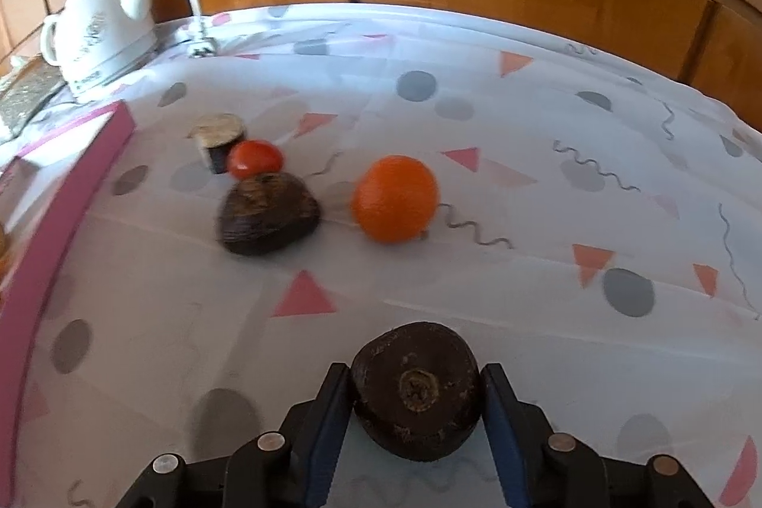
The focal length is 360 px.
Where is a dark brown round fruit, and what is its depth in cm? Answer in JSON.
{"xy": [417, 386], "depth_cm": 10.5}
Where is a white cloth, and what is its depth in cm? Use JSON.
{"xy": [651, 264], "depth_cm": 16.7}
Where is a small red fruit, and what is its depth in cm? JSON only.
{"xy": [250, 157], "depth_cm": 16.9}
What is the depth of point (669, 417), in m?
0.120
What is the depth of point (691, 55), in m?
0.255
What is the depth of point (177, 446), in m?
0.104
